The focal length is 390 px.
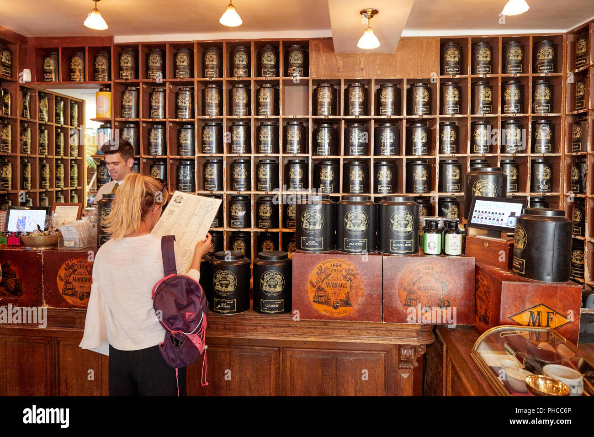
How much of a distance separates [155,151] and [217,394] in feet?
7.75

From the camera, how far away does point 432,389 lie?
1.71 m

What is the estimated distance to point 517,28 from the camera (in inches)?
129

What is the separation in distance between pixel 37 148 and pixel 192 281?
11.5 ft

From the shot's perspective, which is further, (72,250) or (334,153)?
(334,153)

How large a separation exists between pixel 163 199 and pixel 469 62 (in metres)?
2.85

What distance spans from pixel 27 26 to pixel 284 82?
2.24 m

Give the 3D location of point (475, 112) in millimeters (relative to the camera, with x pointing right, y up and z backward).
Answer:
(1464, 870, -3203)

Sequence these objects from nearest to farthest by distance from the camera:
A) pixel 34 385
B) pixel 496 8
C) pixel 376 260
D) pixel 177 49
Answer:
pixel 376 260
pixel 34 385
pixel 496 8
pixel 177 49

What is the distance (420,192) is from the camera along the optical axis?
3.18m

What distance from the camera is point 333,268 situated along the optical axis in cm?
158

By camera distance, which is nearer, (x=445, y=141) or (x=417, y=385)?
(x=417, y=385)

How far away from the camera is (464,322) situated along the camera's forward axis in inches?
61.2

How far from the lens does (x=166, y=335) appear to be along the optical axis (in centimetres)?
127

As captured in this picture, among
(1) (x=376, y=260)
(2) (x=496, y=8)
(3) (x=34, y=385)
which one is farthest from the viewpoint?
(2) (x=496, y=8)

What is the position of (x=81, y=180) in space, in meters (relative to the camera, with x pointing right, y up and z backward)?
(-2.67, 0.47, -4.84)

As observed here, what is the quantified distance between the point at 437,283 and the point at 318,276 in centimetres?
47

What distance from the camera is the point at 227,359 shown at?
1704 millimetres

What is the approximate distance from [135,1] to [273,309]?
2523 millimetres

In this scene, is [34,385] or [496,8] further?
[496,8]

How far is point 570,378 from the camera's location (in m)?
1.02

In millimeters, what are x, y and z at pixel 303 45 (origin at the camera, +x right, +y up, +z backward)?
(58, 1515, -3438)

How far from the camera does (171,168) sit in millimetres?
3572
